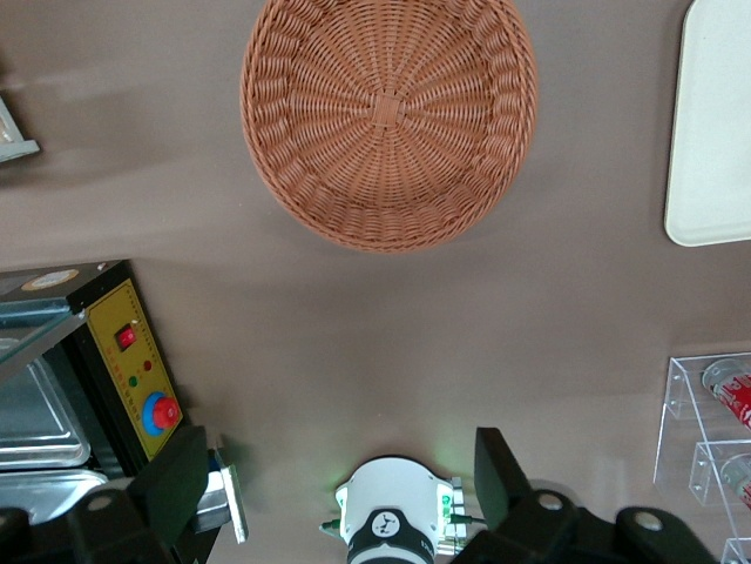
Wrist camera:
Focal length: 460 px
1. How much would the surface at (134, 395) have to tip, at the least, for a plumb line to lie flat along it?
~5 deg
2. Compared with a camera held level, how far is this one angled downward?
~65 deg
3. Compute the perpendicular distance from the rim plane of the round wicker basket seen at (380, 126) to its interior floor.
~4.5 cm
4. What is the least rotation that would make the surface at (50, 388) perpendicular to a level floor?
~87 deg
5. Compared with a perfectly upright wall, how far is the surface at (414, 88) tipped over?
~88 deg
